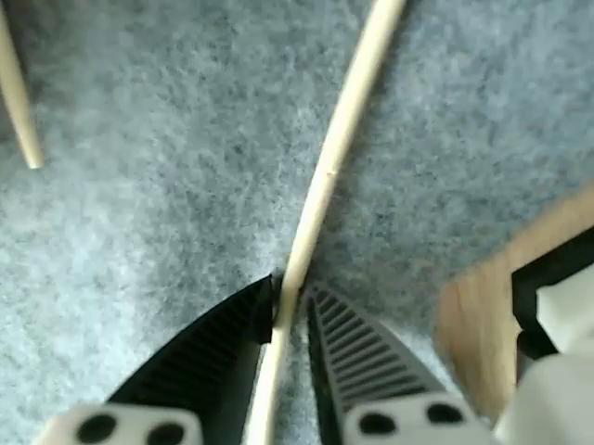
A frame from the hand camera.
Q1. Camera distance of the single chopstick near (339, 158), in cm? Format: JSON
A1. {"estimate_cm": 11.5}

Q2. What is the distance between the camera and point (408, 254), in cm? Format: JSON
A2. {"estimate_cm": 12.5}

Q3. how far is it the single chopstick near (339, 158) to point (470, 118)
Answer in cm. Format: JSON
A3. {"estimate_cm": 3.5}

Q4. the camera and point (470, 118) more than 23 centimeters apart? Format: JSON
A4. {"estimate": false}

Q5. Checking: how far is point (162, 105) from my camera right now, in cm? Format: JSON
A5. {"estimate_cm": 11.7}

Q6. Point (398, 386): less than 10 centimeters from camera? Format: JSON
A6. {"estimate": true}

